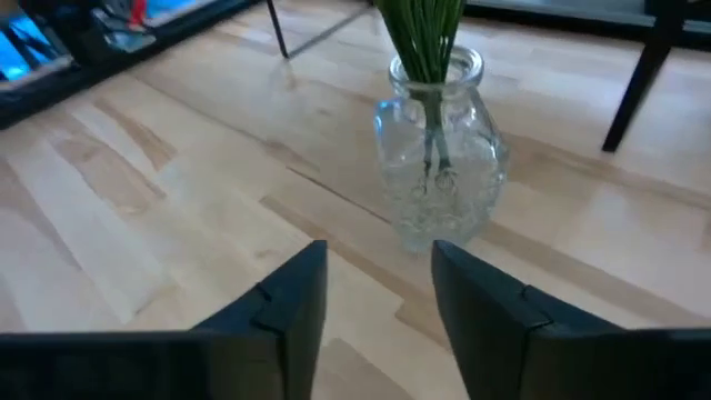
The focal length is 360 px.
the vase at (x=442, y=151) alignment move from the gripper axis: 3.6 cm to the right, 1.2 cm up.
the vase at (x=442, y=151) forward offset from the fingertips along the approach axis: 9.1 cm.
